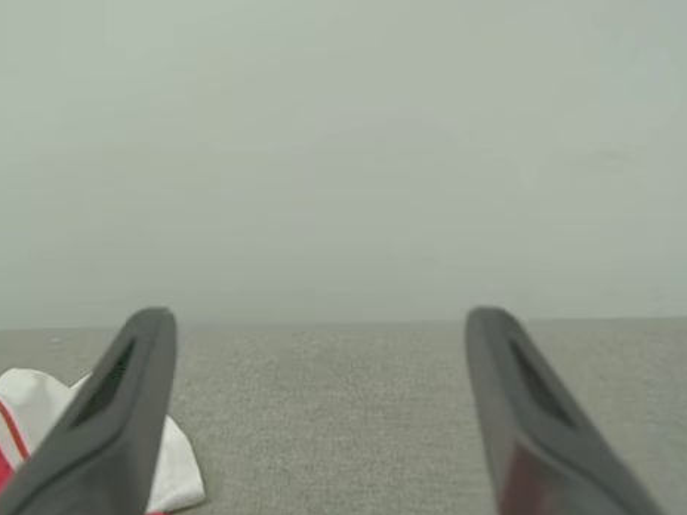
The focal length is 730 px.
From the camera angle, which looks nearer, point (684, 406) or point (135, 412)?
point (135, 412)

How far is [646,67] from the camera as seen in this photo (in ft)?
1.947

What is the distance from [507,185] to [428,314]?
0.141 metres

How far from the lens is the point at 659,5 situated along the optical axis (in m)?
0.577

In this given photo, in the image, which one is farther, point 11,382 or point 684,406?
point 684,406

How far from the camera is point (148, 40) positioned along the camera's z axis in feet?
2.026

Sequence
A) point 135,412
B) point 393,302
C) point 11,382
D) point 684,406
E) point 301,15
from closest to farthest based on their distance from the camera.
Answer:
point 135,412 → point 11,382 → point 684,406 → point 301,15 → point 393,302

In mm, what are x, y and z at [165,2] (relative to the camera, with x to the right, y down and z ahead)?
(-150, -214, 606)

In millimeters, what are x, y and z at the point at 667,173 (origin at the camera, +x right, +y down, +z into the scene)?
(272, -70, 621)

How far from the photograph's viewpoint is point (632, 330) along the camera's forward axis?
470 mm

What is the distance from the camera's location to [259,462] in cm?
34.0

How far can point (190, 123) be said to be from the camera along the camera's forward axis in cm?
64.0

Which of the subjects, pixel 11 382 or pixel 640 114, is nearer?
pixel 11 382

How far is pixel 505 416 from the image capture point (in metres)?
0.086

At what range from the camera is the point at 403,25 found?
0.597 meters

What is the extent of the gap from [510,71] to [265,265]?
275 millimetres

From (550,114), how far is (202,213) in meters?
0.318

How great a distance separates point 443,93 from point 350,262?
17.2cm

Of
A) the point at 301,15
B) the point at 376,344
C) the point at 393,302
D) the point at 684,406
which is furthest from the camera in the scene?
the point at 393,302

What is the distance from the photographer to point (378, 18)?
0.597 m

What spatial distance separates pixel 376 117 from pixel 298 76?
75 mm

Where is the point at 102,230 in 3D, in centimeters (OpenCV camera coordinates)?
(-23.1, -2.7, 68.3)

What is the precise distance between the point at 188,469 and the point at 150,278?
402mm
